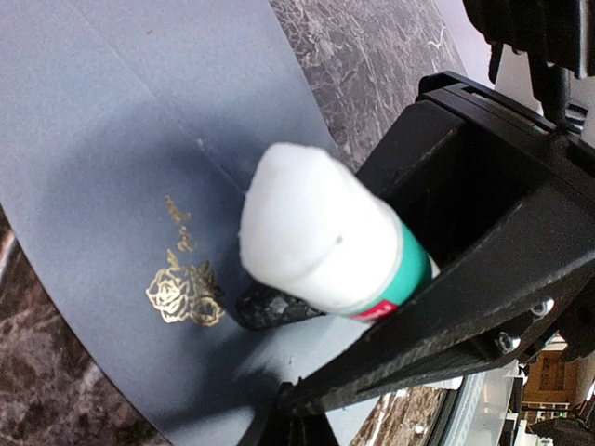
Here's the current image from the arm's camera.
In the real scene, point (218,289) and point (306,392) are separated by 3.6 cm, point to point.
The photo places point (507,74) at a depth of 7.7 cm.
As far as I can tell, point (281,293) is 8.1 cm from the camera.
Looking through the camera, point (218,289) is about 8.2 cm away.
